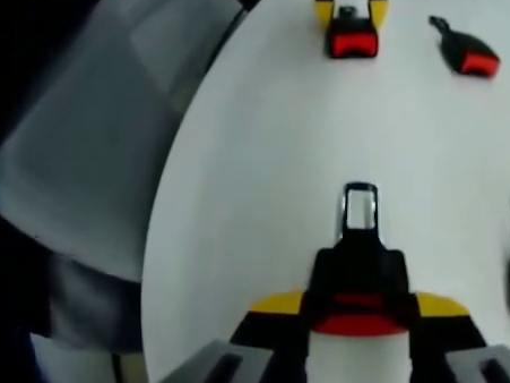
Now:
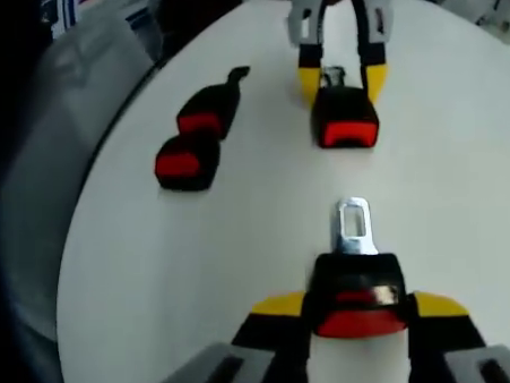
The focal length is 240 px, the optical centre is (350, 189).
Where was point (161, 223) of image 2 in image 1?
[325, 119]
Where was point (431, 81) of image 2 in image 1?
[509, 38]
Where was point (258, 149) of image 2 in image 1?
[404, 68]
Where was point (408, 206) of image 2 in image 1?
out of view
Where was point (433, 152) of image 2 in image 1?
out of view
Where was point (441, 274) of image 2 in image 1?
out of view
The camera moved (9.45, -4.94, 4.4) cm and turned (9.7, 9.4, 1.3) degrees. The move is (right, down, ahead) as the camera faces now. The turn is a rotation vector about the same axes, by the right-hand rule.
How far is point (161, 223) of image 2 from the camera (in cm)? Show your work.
Match in image 1: (325, 119)
Lens distortion: too large to triangulate
Depth by eye ≈ 14.0 cm
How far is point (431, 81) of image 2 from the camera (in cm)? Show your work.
Match in image 1: (509, 38)
Lens distortion: too large to triangulate
Depth by eye ≈ 32.0 cm
